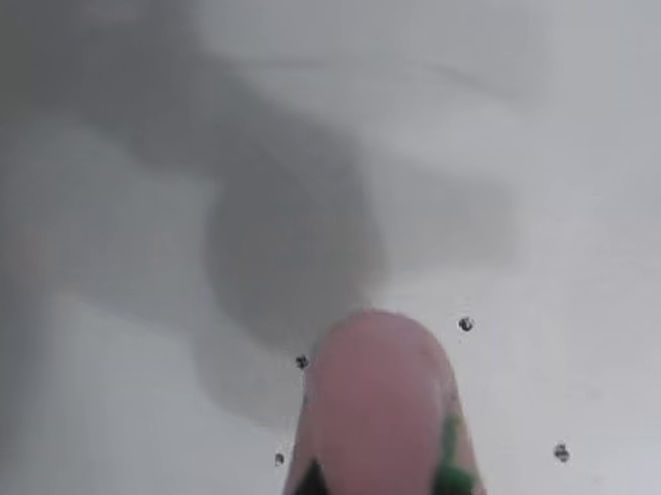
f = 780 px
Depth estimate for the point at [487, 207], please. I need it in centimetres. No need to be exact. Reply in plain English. About 23 cm.
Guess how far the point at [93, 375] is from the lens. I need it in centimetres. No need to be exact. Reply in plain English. Roughly 25 cm from the viewpoint.
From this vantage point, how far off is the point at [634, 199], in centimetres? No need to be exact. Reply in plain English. Close to 22 cm.
